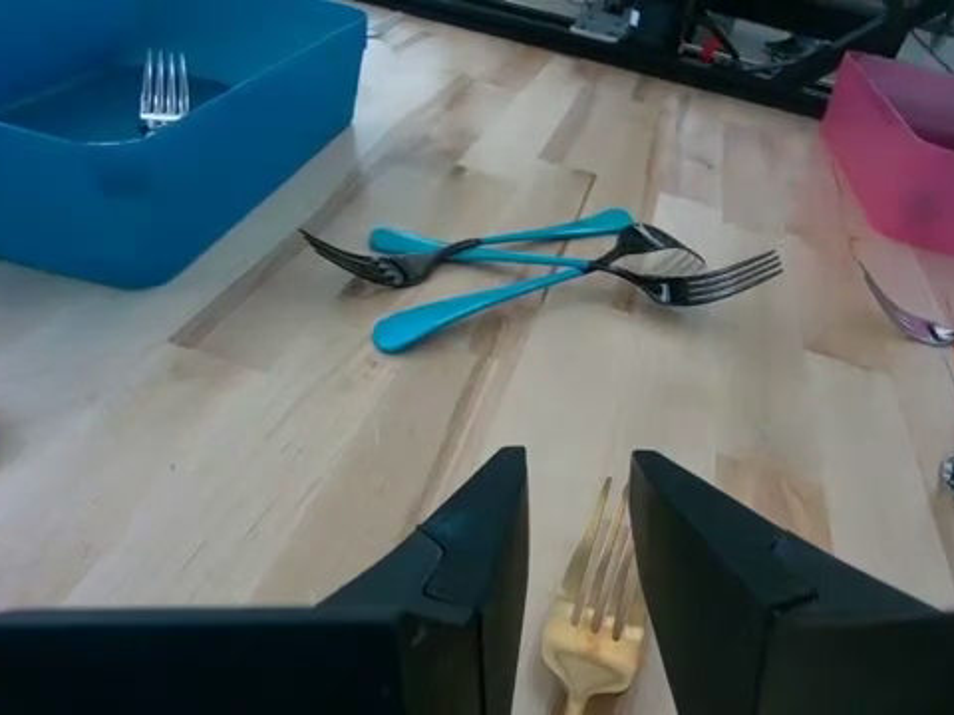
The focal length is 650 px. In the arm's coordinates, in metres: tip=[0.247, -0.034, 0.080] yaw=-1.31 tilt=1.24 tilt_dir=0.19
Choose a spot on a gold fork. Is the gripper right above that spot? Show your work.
Gold fork: pixel (593, 628)
Spot straight below the gripper: (490, 710)
Offset right in the image ≈ 0.029 m
Offset up in the image ≈ 0.024 m
Image right, in the arm's axes = (cos(yaw), sin(yaw)) = (cos(-1.31), sin(-1.31)) = (0.258, -0.966)
Image up, in the arm's axes = (-sin(yaw), cos(yaw)) = (0.966, 0.258)
Move = offset right × image right + offset up × image up = 0.029 × (0.258, -0.966) + 0.024 × (0.966, 0.258) = (0.031, -0.022) m
Target = tip + move = (0.247, -0.034) + (0.031, -0.022) = (0.278, -0.056) m
Length of the move = √(0.031² + (-0.022)²) = 0.038 m
Lined up (within 0.02 m)? 0.038 ≥ 0.02, so no
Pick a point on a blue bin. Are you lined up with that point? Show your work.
Blue bin: pixel (28, 179)
Spot straight below the gripper: (490, 710)
Offset right in the image ≈ -0.186 m
Offset up in the image ≈ 0.150 m
Image right, in the arm's axes = (cos(yaw), sin(yaw)) = (cos(-1.31), sin(-1.31)) = (0.258, -0.966)
Image up, in the arm's axes = (-sin(yaw), cos(yaw)) = (0.966, 0.258)
Move = offset right × image right + offset up × image up = -0.186 × (0.258, -0.966) + 0.150 × (0.966, 0.258) = (0.097, 0.218) m
Target = tip + move = (0.247, -0.034) + (0.097, 0.218) = (0.344, 0.184) m
Length of the move = √(0.097² + 0.218²) = 0.239 m
Lined up (within 0.02 m)? 0.239 ≥ 0.02, so no
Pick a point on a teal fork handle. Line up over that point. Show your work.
Teal fork handle: pixel (412, 324)
Spot straight below the gripper: (490, 710)
Offset right in the image ≈ -0.042 m
Offset up in the image ≈ 0.151 m
Image right, in the arm's axes = (cos(yaw), sin(yaw)) = (cos(-1.31), sin(-1.31)) = (0.258, -0.966)
Image up, in the arm's axes = (-sin(yaw), cos(yaw)) = (0.966, 0.258)
Move = offset right × image right + offset up × image up = -0.042 × (0.258, -0.966) + 0.151 × (0.966, 0.258) = (0.135, 0.080) m
Target = tip + move = (0.247, -0.034) + (0.135, 0.080) = (0.382, 0.046) m
Length of the move = √(0.135² + 0.080²) = 0.157 m
Lined up to begin with (within 0.02 m)? 0.157 ≥ 0.02, so no
